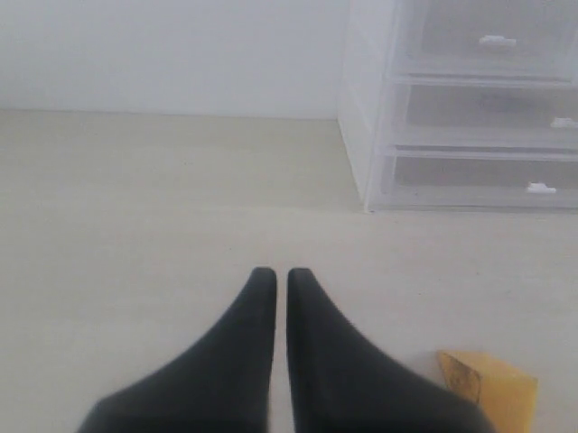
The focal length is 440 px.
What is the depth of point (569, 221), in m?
0.477
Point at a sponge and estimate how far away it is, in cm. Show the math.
Position in the image: (491, 391)
Edge pixels: (439, 364), (534, 414)
Span in pixels = sqrt((534 - 439)^2 + (414 - 364)^2) = 107 px
True span ≈ 6.7 cm
Distance from the camera = focal length * true span / span in pixels = 440 * 6.7 / 107 = 27.6 cm
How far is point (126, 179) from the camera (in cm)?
51.6
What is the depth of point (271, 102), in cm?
66.1
